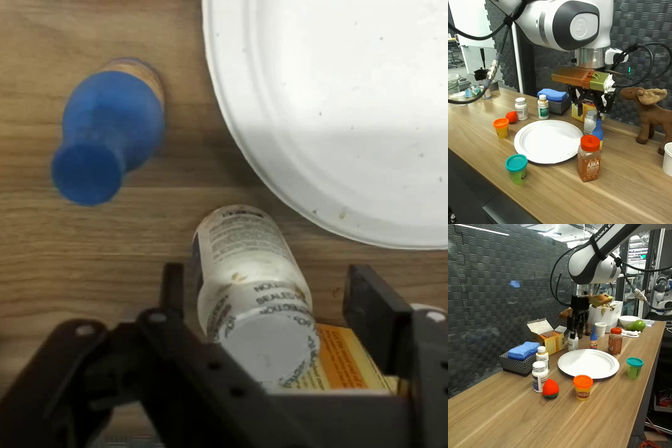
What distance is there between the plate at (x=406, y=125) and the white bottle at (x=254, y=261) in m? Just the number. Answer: 0.105
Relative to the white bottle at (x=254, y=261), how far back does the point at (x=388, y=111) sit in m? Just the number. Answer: 0.043
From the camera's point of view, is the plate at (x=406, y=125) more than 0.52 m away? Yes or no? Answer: No
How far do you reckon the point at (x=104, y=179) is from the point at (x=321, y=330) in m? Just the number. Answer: 0.186
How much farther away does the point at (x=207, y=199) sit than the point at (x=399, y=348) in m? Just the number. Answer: 0.094
